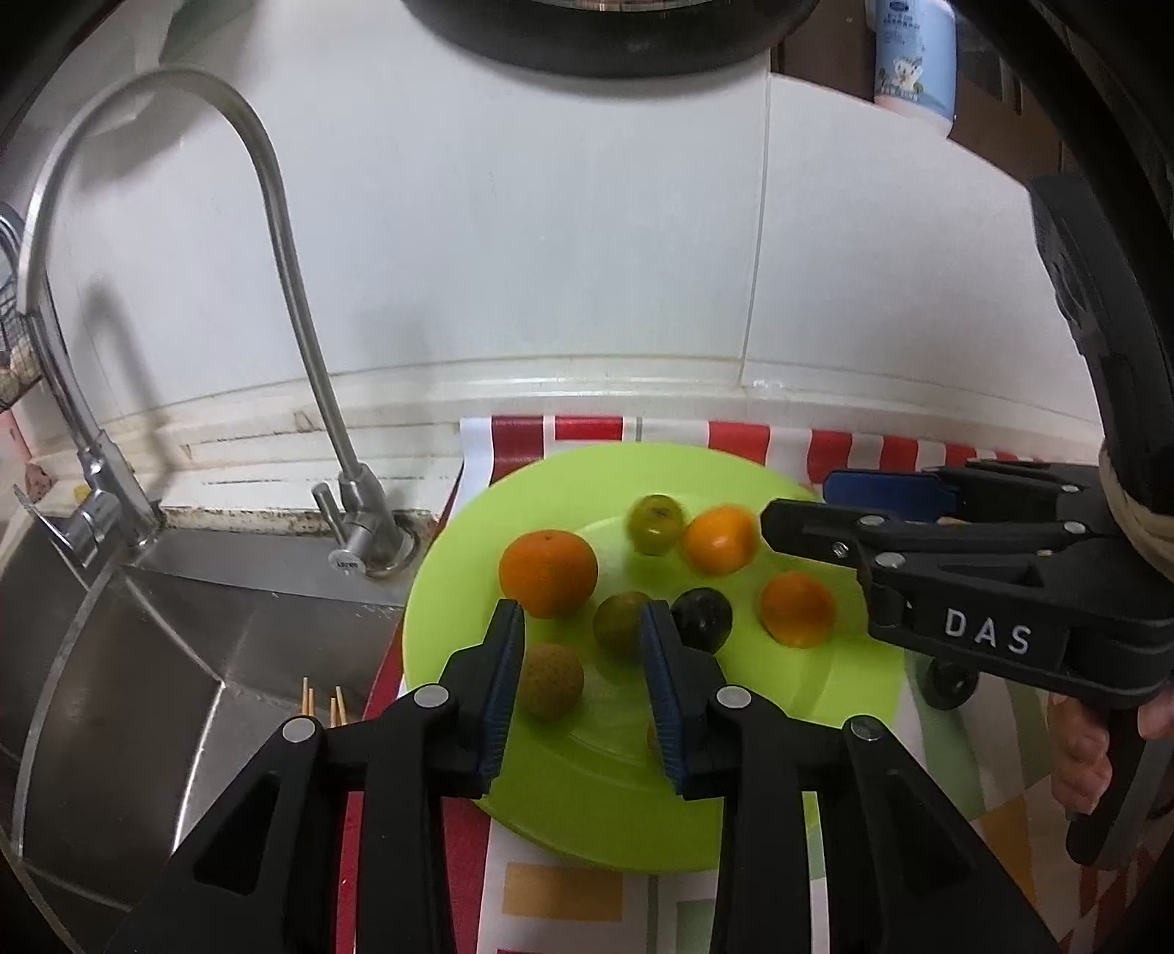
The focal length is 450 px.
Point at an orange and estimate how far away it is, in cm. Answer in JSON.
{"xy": [548, 571], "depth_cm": 17.6}
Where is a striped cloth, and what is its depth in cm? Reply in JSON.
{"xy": [491, 872], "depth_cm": 11.6}
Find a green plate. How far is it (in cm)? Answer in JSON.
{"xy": [580, 787], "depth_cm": 13.2}
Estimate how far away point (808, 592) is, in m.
0.168
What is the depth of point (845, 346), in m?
0.253
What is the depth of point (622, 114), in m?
0.170
